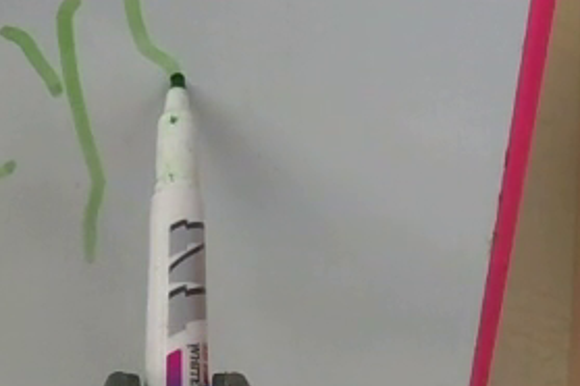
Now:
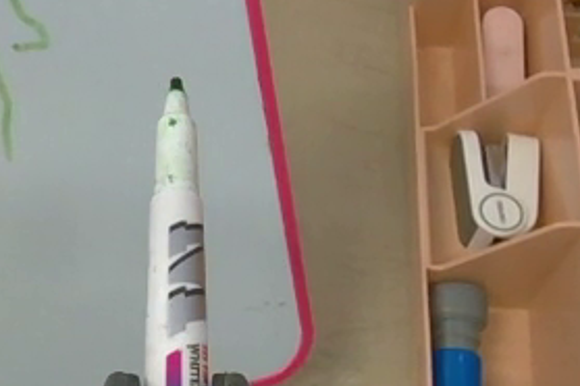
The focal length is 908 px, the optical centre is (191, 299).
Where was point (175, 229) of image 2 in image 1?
moved
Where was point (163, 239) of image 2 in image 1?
moved
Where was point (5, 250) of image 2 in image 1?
[67, 377]
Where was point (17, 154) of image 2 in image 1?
[104, 254]
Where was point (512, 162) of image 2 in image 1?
out of view
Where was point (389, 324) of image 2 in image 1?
out of view
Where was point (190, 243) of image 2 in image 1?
moved
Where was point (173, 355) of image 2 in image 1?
moved
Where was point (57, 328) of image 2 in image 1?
out of view
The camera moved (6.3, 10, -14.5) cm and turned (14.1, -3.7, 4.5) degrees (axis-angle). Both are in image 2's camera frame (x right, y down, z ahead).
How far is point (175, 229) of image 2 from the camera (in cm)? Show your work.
Match in image 1: it moved, so can't triangulate
Estimated depth: about 16.0 cm
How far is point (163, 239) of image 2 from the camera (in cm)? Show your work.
Match in image 1: it moved, so can't triangulate
Estimated depth: about 16.0 cm
